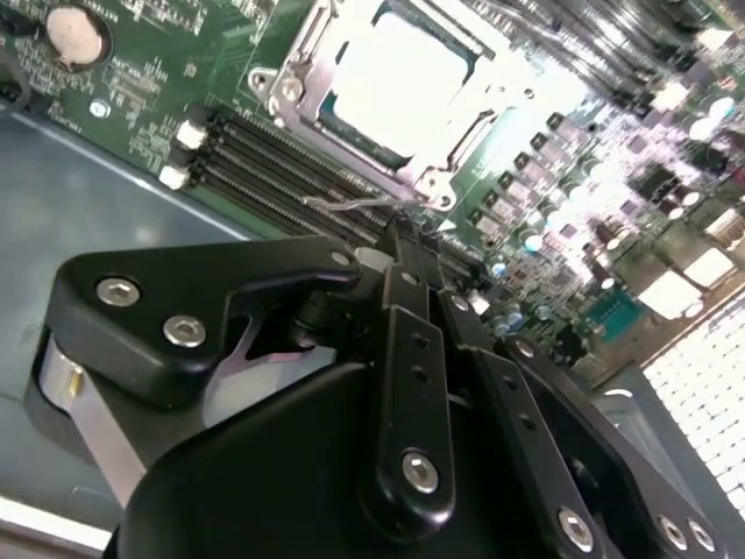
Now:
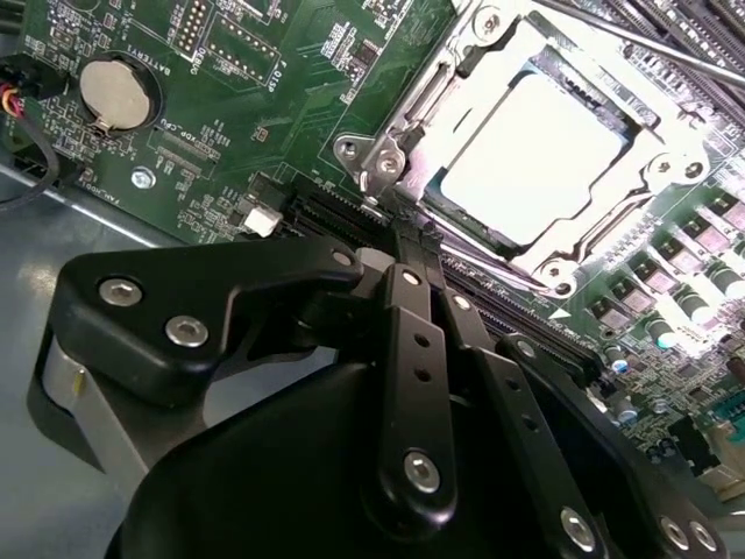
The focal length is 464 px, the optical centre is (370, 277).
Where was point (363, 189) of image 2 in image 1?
[272, 113]
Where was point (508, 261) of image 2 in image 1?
[394, 173]
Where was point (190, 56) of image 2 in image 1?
[132, 6]
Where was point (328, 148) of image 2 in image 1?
[244, 81]
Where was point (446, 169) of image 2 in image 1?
[335, 94]
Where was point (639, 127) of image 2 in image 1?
[477, 55]
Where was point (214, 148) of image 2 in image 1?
[155, 83]
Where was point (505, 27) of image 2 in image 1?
out of view
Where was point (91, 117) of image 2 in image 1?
[56, 54]
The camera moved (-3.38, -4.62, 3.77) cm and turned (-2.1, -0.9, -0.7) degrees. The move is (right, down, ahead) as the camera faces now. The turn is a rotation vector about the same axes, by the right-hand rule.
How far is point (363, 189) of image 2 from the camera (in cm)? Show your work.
Match in image 1: (272, 113)
Lens distortion: small
Corrected for the turn = (272, 113) rotated by (2.1, 0.9, 0.7) degrees = (280, 93)
Disparity in y = 93 − 189 = -96 px
Pixels from centre = 93 − 277 = -184 px
Depth = (focal length × move down − pixels from centre × move ahead) / disparity = (464 × (-4.62) − (-184) × 3.77) / (-96) = (-2143.68 − (-693.68)) / (-96) = -1450 / (-96) = 15.1 cm
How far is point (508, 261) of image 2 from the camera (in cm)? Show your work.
Match in image 1: (394, 173)
Lens distortion: small
Corrected for the turn = (394, 173) rotated by (2.1, 0.9, 0.7) degrees = (403, 155)
Disparity in y = 155 − 261 = -106 px
Pixels from centre = 155 − 277 = -122 px
Depth = (focal length × move down − pixels from centre × move ahead) / disparity = (464 × (-4.62) − (-122) × 3.77) / (-106) = (-2143.68 − (-459.94)) / (-106) = -1683.74 / (-106) = 15.9 cm
